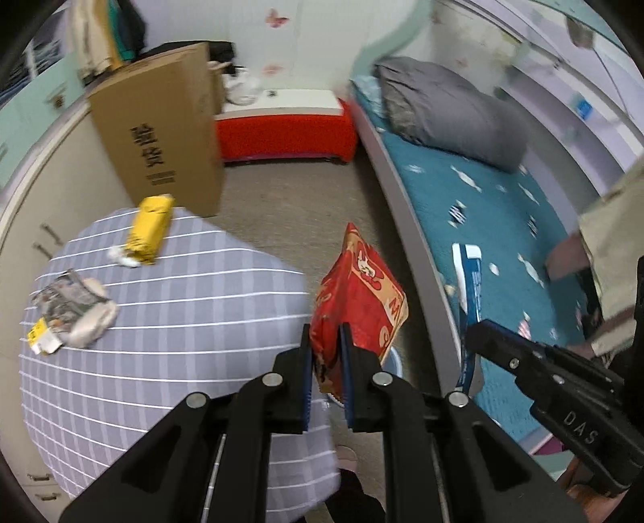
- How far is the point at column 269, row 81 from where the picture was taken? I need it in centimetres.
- 116.9 cm
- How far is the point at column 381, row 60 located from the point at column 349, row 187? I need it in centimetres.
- 85.3 cm
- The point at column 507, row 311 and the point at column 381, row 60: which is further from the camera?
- the point at column 381, row 60
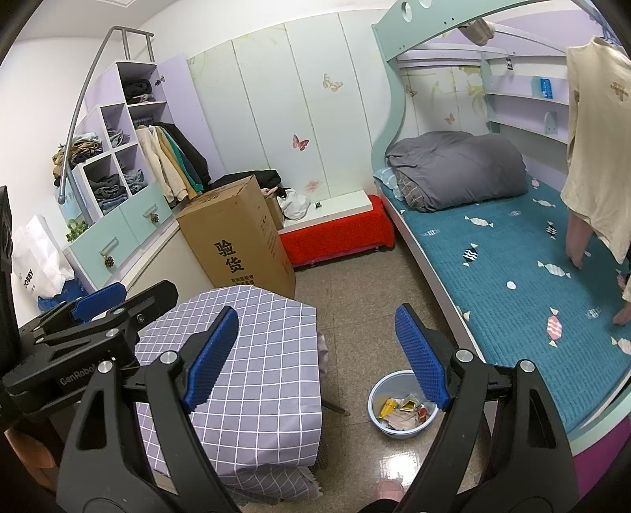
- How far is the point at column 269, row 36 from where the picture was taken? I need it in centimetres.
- 125.2 cm
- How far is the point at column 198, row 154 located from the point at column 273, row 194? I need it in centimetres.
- 66.2 cm
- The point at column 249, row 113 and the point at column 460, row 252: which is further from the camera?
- the point at column 249, row 113
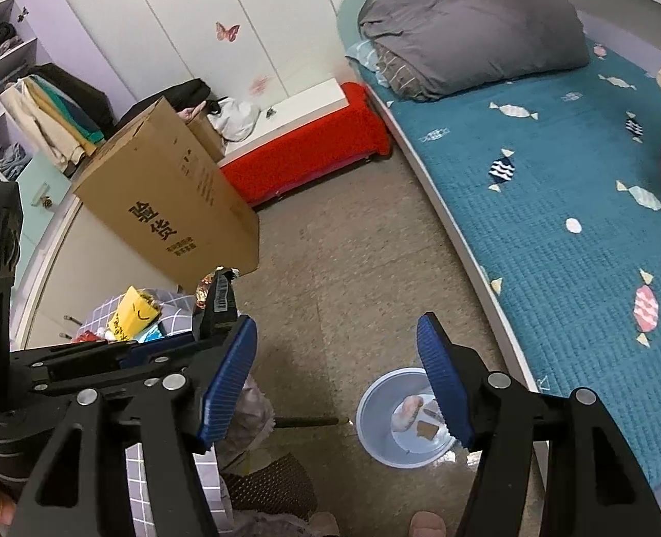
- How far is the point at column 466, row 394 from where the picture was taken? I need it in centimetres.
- 7.5 cm
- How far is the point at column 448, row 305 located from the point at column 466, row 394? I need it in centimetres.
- 101.9 cm
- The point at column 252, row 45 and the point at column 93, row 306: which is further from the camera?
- the point at column 252, row 45
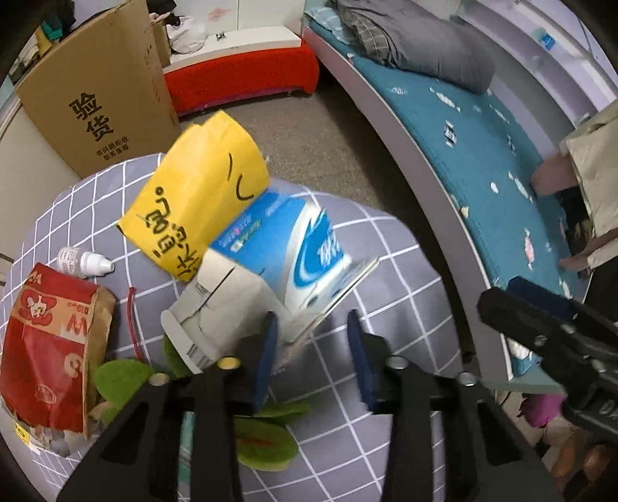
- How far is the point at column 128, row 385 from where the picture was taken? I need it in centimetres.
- 9.3 cm
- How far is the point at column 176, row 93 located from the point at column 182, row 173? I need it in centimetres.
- 115.0 cm
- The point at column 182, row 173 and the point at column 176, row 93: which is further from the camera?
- the point at column 176, row 93
